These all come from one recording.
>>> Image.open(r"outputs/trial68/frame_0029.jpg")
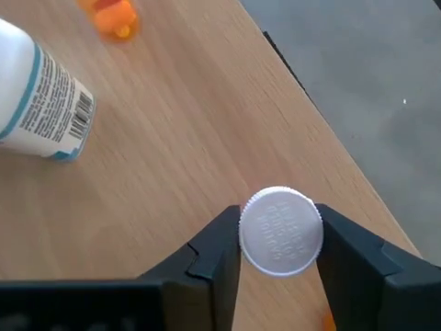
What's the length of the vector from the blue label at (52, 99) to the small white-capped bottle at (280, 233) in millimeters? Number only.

91

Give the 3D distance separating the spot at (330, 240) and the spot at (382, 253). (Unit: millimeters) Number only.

19

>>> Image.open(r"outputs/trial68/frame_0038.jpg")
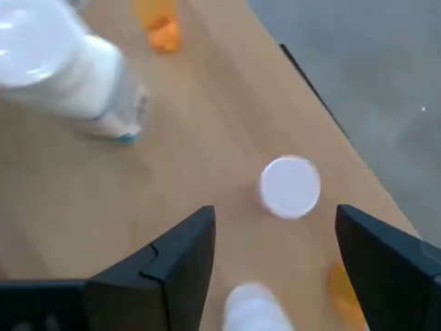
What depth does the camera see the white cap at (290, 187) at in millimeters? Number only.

126

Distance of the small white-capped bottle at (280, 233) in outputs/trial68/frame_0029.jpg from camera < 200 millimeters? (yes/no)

Yes

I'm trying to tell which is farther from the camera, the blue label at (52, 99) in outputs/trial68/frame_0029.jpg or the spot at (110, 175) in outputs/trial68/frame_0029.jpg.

spot at (110, 175) in outputs/trial68/frame_0029.jpg

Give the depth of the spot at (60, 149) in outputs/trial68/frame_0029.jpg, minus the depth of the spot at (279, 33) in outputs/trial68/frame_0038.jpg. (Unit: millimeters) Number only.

-1118

